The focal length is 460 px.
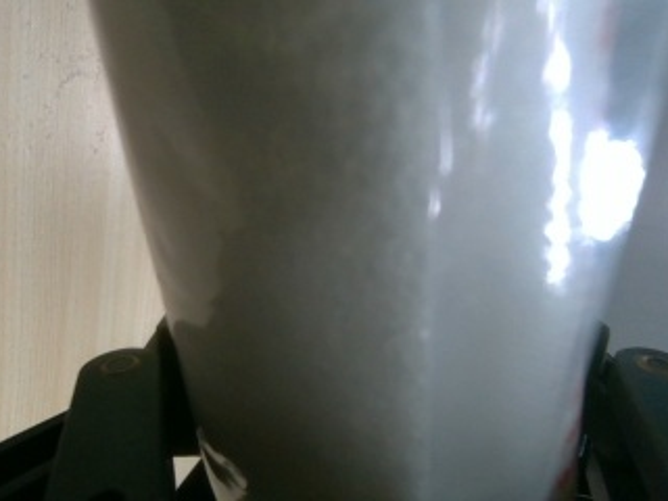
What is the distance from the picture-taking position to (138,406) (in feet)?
0.210

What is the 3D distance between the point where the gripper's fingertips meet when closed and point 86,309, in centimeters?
16.5

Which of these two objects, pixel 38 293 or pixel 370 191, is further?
pixel 38 293

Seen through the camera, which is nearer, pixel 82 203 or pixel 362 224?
pixel 362 224

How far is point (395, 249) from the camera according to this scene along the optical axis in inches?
2.13

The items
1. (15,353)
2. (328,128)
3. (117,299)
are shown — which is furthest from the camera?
(117,299)

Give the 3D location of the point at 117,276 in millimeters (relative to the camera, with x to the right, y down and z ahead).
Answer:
(-116, 14, 238)

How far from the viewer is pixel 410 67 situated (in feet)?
0.158

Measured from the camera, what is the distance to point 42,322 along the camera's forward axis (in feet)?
0.621

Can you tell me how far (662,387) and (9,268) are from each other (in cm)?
19.9

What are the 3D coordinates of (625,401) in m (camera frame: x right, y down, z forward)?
(0.042, 0.022, 0.067)

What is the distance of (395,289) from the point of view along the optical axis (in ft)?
0.182

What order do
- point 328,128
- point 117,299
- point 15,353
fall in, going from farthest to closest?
point 117,299
point 15,353
point 328,128

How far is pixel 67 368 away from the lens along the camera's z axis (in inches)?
8.32

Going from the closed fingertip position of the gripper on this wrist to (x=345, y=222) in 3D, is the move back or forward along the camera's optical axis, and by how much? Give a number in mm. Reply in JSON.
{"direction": "back", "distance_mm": 60}

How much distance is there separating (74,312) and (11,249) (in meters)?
0.051

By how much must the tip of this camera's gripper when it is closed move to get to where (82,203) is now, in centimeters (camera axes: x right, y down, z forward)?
(-11.9, -2.8, 8.9)

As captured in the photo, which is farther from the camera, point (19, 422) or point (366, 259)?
point (19, 422)

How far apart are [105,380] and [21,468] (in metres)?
0.016

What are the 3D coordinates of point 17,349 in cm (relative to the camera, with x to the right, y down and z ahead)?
(-12.9, 4.0, 17.8)

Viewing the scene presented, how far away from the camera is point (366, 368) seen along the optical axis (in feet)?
0.190

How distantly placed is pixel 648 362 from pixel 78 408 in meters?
0.087

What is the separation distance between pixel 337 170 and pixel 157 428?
0.137 ft

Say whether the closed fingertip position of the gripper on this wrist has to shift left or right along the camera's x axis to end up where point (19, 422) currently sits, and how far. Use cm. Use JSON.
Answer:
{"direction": "left", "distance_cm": 13.8}

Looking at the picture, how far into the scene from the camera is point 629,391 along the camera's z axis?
2.65 inches

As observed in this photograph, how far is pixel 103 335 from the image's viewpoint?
235mm

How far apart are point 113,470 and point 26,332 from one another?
163 mm
